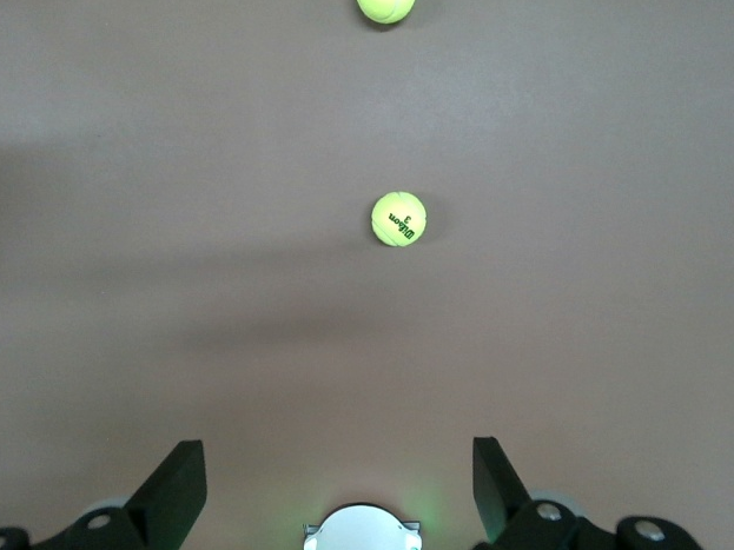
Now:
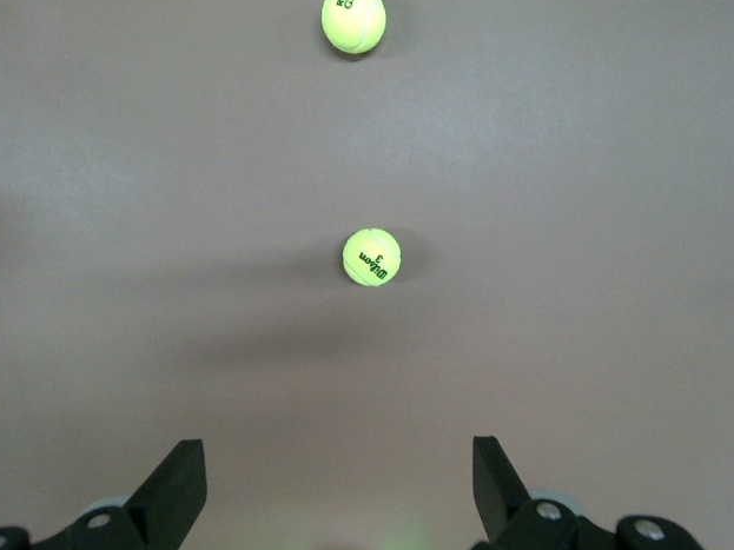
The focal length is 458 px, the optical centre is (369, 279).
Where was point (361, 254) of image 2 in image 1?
[390, 215]
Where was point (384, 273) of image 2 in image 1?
[411, 234]
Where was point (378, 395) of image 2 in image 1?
[401, 350]
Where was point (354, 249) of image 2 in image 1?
[383, 210]
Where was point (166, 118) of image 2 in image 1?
[203, 85]
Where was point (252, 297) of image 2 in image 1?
[283, 257]
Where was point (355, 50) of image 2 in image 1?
[386, 19]
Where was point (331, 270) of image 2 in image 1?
[360, 232]
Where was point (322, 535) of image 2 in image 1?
[345, 482]
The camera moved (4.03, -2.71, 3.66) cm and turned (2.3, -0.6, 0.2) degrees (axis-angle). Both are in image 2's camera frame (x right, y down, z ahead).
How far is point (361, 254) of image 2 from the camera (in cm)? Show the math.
Same point in image 1: (390, 215)
Lens distortion: small
Corrected for the turn = (390, 215) rotated by (-2.3, 0.6, -0.2) degrees = (395, 234)
Parallax in x = 395 - 361 = 34 px
Pixels from centre = 395 - 369 = 26 px
Depth = (focal length * move right - pixels from centre * move ahead) / parallax = (458 * 4.03 - 26 * 3.66) / 34 = (1845.74 - 95.16) / 34 = 1750.58 / 34 = 51.5 cm
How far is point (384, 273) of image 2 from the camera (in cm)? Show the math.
Same point in image 1: (411, 234)
Lens distortion: small
Corrected for the turn = (411, 234) rotated by (-2.3, 0.6, -0.2) degrees = (416, 252)
Parallax in x = 416 - 384 = 32 px
Pixels from centre = 416 - 369 = 47 px
Depth = (focal length * move right - pixels from centre * move ahead) / parallax = (458 * 4.03 - 47 * 3.66) / 32 = (1845.74 - 172.02) / 32 = 1673.72 / 32 = 52.3 cm
